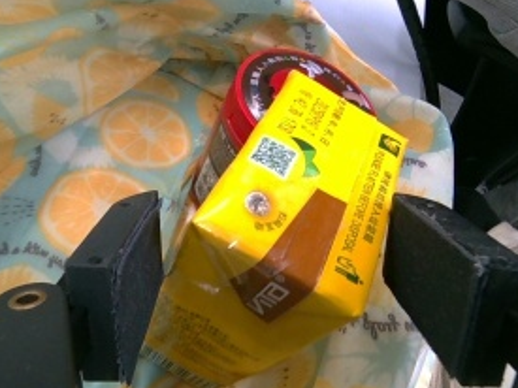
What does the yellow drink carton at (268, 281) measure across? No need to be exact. Approximately 0.04 m
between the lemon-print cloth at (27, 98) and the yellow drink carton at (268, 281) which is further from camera The lemon-print cloth
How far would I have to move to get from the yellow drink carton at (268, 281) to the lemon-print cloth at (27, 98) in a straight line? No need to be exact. Approximately 0.14 m
